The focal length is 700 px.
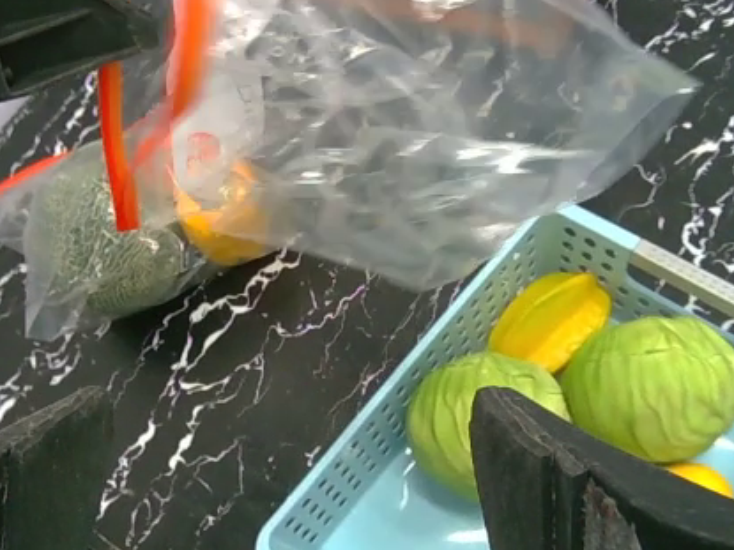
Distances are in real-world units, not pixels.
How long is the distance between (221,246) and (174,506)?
19.8 cm

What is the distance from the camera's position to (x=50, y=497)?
10.7 cm

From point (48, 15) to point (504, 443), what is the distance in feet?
0.891

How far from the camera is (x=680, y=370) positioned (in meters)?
0.374

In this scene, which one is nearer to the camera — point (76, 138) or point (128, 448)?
point (128, 448)

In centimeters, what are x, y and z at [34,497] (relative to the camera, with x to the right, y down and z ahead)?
(-5.1, 3.4, 10.1)

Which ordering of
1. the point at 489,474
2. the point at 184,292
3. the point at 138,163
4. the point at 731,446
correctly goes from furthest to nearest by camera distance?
the point at 184,292
the point at 731,446
the point at 138,163
the point at 489,474

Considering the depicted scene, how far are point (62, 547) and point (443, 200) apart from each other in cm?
21.6

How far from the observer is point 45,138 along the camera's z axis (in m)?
0.716

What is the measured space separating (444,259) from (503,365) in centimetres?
11.4

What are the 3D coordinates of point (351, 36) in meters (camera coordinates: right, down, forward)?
(-0.007, -0.092, 0.277)

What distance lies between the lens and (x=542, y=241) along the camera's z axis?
1.558 feet

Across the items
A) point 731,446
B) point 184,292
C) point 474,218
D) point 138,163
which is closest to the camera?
point 474,218

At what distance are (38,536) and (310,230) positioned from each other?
238 mm

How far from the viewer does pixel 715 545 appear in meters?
0.062

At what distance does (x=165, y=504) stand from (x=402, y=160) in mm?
335

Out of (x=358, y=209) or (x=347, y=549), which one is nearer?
(x=358, y=209)

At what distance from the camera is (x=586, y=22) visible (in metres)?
0.263

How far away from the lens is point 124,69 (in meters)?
0.326

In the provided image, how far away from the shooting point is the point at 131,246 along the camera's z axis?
0.501 m

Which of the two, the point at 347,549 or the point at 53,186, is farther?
the point at 53,186

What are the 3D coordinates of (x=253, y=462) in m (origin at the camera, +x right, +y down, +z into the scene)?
(-0.083, 0.137, 0.497)

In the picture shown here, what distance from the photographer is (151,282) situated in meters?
0.519
